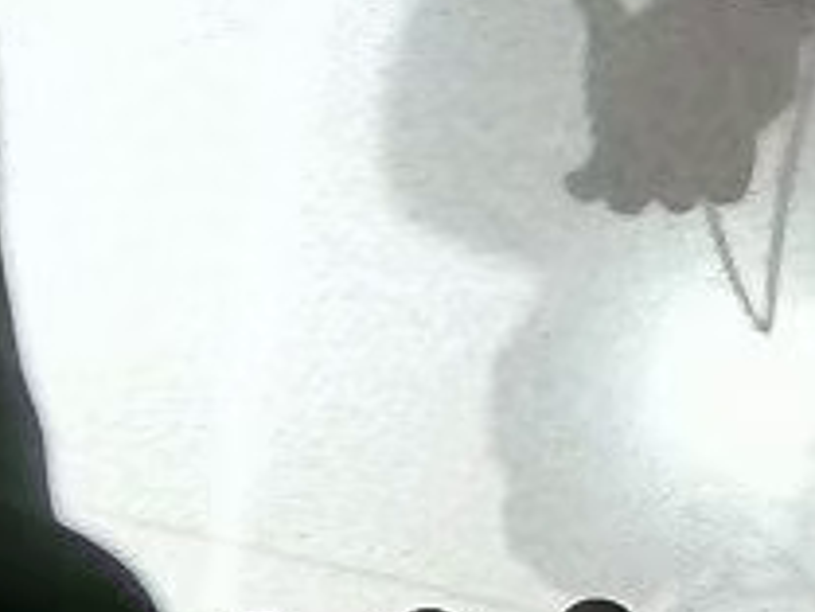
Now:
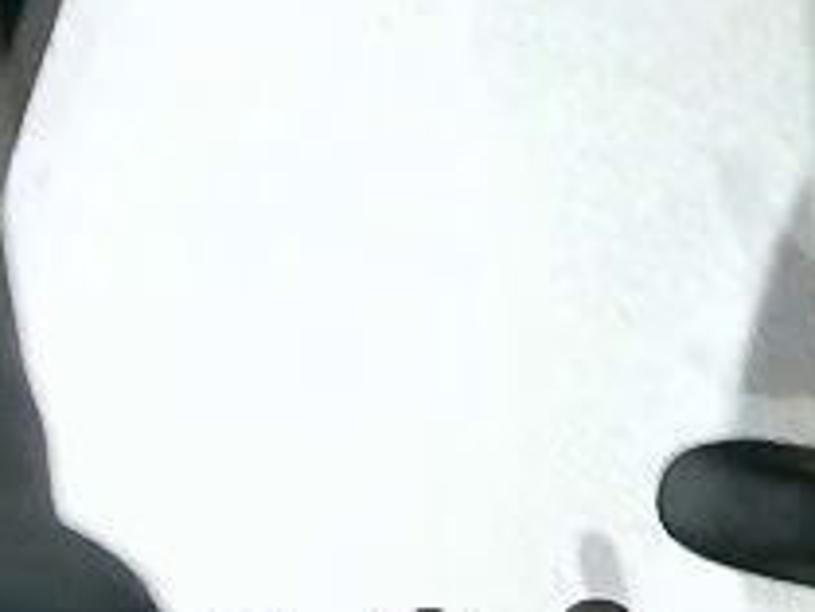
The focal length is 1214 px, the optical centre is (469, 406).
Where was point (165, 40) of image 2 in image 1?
out of view
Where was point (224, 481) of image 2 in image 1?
out of view
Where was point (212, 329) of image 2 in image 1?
out of view
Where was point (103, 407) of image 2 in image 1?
out of view
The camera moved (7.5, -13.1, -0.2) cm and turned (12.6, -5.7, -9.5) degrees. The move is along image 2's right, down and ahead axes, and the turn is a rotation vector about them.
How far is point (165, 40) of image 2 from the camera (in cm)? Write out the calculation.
Match in image 1: out of view, so can't triangulate
Depth ≈ 67.8 cm
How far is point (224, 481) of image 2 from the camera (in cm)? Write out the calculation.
Match in image 1: out of view, so can't triangulate
Depth ≈ 64.6 cm
